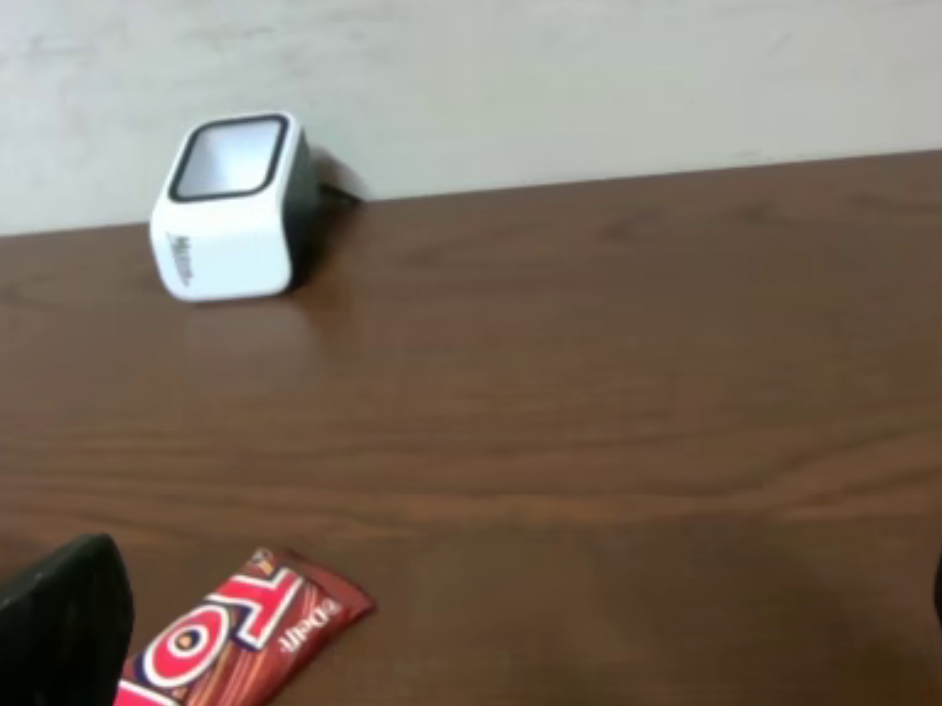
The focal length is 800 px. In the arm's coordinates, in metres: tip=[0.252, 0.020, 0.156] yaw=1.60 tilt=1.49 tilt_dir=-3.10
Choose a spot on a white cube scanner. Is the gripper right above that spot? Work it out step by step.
White cube scanner: at (234, 222)
Spot straight below the gripper: below the image
Error right in the image ≈ -0.185 m
Error up in the image ≈ 0.370 m
Image right, in the arm's axes = (cos(yaw), sin(yaw)) = (cos(1.60), sin(1.60)) = (-0.029, 1.000)
Image up, in the arm's axes = (-sin(yaw), cos(yaw)) = (-1.000, -0.029)
Move = error right × image right + error up × image up = -0.185 × (-0.029, 1.000) + 0.370 × (-1.000, -0.029) = (-0.365, -0.196) m
New position = tip + move = (0.252, 0.020) + (-0.365, -0.196) = (-0.113, -0.176) m
Length of the move = √((-0.365)² + (-0.196)²) = 0.414 m
Lined up (within 0.02 m)? 0.414 ≥ 0.02, so no
